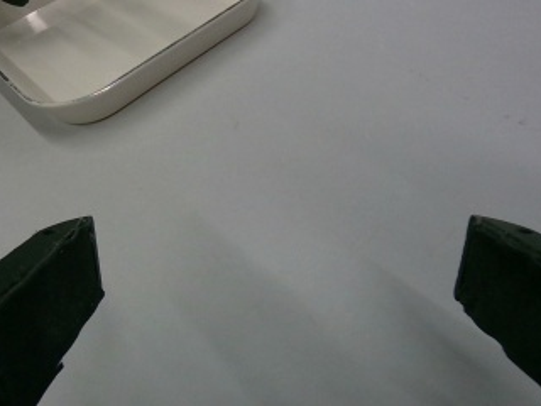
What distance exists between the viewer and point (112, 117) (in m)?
0.17

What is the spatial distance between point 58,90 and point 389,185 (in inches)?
6.77

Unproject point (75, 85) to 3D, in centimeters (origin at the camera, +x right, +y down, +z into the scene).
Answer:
(-10.4, -6.3, 18.7)

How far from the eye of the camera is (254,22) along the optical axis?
21.1cm

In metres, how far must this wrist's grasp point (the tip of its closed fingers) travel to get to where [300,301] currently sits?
0.03

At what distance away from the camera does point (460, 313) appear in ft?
0.37

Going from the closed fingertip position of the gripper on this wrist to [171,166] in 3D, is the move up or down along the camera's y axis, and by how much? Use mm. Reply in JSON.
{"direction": "up", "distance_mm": 24}

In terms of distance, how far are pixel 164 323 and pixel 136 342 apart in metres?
0.01

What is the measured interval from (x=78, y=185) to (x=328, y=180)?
105 mm

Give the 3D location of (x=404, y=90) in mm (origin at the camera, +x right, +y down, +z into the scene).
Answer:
(60, -51, 170)

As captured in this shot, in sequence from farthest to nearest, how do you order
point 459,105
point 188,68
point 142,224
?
point 188,68
point 459,105
point 142,224

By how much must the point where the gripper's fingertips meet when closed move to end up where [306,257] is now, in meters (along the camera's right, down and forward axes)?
(0.012, 0.010, 0.014)

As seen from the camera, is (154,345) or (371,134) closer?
(154,345)

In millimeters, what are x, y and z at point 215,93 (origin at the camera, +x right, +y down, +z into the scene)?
(-27, -53, 178)

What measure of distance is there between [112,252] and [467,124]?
150mm

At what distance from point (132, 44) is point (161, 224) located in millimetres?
124

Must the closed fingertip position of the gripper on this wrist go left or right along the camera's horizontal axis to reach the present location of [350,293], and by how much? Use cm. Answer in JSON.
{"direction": "right", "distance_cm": 2.5}

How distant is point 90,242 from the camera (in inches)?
3.22

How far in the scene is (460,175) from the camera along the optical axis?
5.61 inches

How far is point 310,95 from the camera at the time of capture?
173mm

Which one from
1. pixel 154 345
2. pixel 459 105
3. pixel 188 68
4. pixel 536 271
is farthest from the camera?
pixel 188 68

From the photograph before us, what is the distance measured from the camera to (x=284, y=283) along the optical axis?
0.12 meters

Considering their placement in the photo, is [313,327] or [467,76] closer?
[313,327]

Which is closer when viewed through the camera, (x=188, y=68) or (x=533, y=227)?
(x=533, y=227)

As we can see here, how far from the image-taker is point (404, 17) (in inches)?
7.96

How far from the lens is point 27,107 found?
0.18 m
